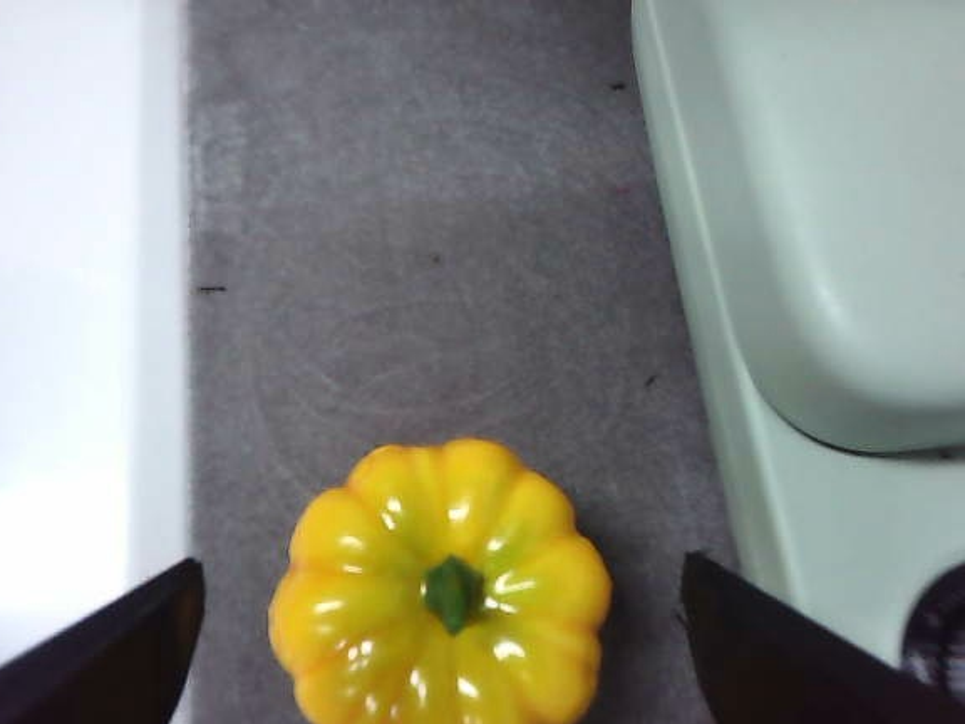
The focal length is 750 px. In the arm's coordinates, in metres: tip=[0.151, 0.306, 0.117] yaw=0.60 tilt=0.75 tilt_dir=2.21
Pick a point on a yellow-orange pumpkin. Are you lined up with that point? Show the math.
Yellow-orange pumpkin: pixel (441, 612)
Where the gripper would land if lowered straight down: (451, 608)
Offset right in the image ≈ -0.001 m
Offset up in the image ≈ 0.000 m
Image right, in the arm's axes = (cos(yaw), sin(yaw)) = (cos(0.60), sin(0.60)) = (0.825, 0.565)
Image up, in the arm's axes = (-sin(yaw), cos(yaw)) = (-0.565, 0.825)
Move = offset right × image right + offset up × image up = -0.001 × (0.825, 0.565) + 0.000 × (-0.565, 0.825) = (-0.001, -0.001) m
Target = tip + move = (0.151, 0.306) + (-0.001, -0.001) = (0.150, 0.305) m
Distance to move = √((-0.001)² + (-0.001)²) = 0.001 m
Lined up (within 0.02 m)? 0.001 < 0.02, so yes
